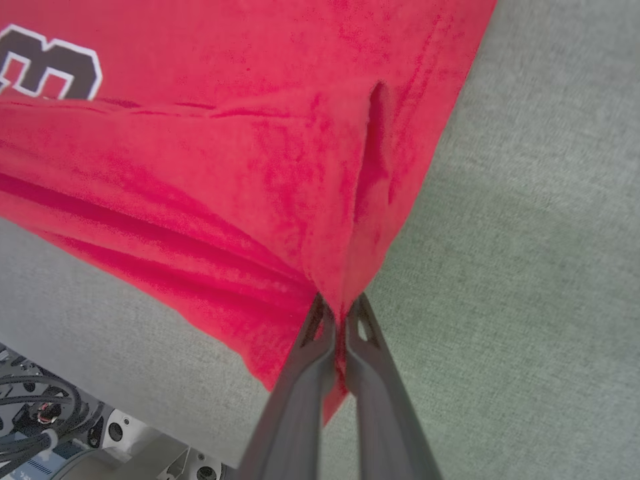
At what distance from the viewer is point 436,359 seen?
5.40 inches

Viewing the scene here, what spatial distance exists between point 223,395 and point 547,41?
0.21 metres

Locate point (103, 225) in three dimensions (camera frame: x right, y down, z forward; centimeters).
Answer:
(-9.9, -0.6, 15.4)

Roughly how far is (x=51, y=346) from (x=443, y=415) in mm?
226

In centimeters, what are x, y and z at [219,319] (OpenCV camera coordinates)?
(-4.5, 3.5, 14.5)

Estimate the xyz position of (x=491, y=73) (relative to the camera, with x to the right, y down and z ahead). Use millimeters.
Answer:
(66, -64, 126)

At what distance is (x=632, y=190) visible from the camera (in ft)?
0.38

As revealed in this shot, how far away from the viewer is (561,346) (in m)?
0.12

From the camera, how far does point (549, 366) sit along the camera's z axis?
0.13 m

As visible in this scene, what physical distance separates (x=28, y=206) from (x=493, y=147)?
21.1 centimetres

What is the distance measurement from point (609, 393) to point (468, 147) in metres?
0.12

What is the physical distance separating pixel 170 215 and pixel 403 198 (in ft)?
0.33

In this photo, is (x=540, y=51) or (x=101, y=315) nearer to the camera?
(x=540, y=51)

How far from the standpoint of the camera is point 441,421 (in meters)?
0.14

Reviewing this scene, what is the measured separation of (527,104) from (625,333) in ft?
0.32

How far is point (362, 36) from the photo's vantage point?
0.13 metres

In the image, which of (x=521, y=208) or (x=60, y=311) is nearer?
(x=521, y=208)

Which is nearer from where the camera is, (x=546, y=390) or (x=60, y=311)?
(x=546, y=390)

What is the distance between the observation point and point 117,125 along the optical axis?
14.6 cm

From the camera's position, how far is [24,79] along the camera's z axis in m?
0.17

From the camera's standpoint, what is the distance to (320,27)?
136 mm
